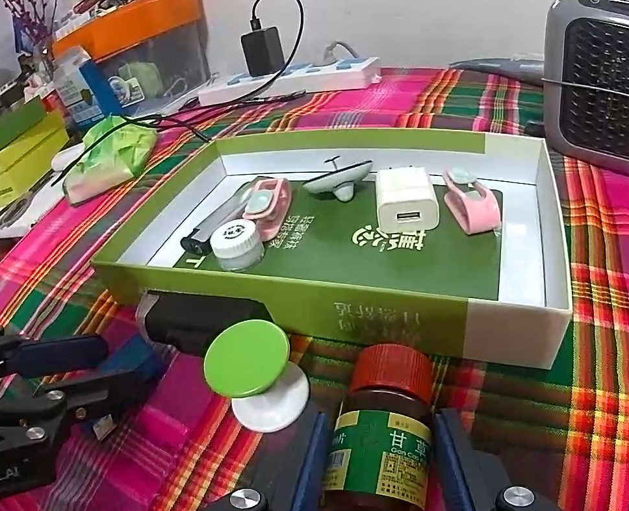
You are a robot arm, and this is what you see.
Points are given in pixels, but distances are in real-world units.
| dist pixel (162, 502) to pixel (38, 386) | 12 centimeters |
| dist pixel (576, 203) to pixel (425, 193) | 10 centimeters |
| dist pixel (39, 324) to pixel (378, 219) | 25 centimeters |
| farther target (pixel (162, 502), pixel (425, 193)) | pixel (425, 193) |
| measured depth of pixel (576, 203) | 21 centimeters |
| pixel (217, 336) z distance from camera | 16 centimeters |
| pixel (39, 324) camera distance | 24 centimeters |
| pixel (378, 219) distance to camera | 21 centimeters |
